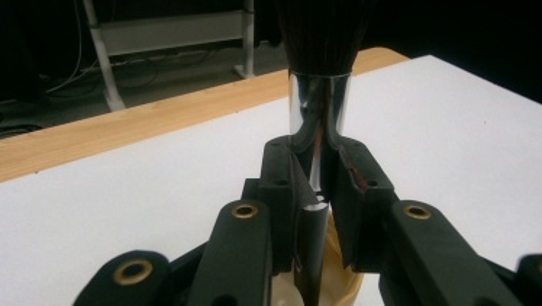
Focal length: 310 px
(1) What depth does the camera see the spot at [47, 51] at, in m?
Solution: 1.402m.
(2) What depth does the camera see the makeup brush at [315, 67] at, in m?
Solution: 0.078m.
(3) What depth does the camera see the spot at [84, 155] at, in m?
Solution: 0.321m.
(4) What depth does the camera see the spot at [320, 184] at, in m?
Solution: 0.096m.
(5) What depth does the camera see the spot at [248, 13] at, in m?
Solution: 1.617m.
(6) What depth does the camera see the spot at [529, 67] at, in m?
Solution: 0.765m.
